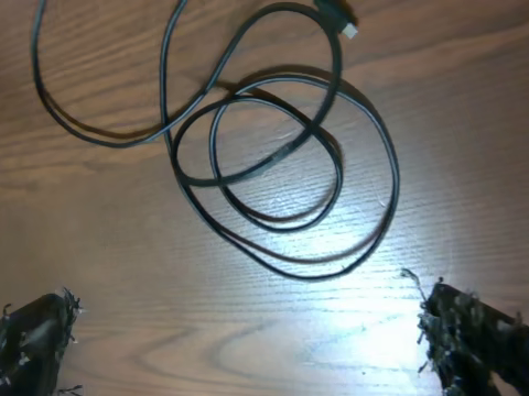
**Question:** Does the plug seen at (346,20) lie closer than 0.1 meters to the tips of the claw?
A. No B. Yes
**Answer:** A

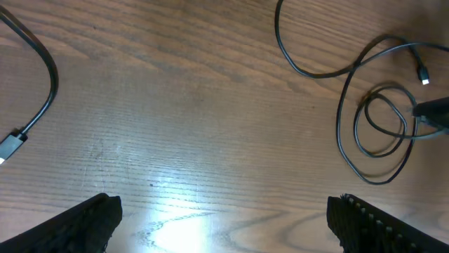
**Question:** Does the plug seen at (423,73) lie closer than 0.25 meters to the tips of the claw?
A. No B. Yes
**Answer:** A

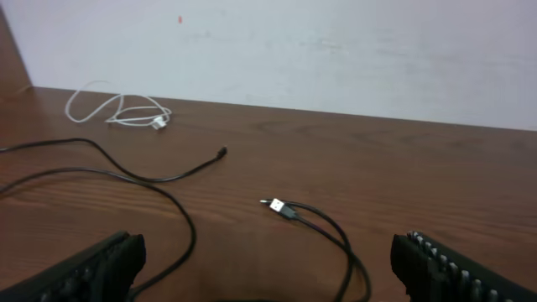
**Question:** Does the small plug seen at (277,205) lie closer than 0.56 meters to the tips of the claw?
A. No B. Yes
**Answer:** B

